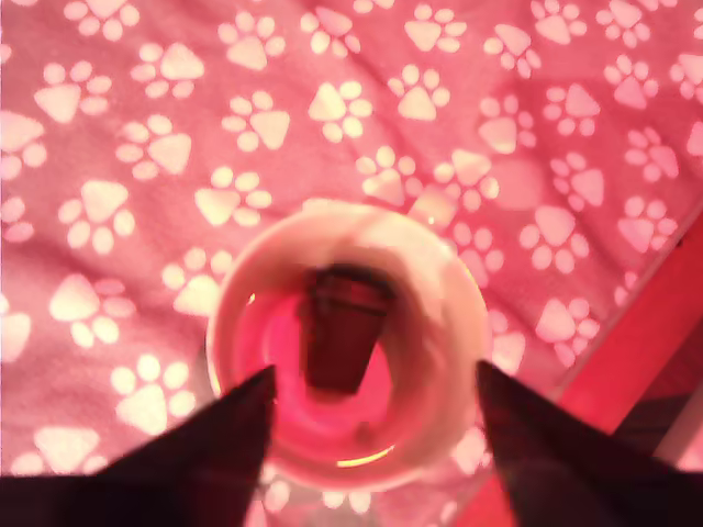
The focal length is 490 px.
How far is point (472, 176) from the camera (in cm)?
25.0
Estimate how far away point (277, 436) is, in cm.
16.1
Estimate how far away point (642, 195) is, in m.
0.26
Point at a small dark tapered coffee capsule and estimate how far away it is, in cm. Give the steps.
Location: (343, 329)
Edge pixels: (313, 388), (361, 268)
Apparent size = sqrt((361 - 313)^2 + (388 - 268)^2) = 129 px
Actual size: about 5.2 cm
Depth = focal length * actual size / apparent size = 490 * 5.2 / 129 = 19.8 cm
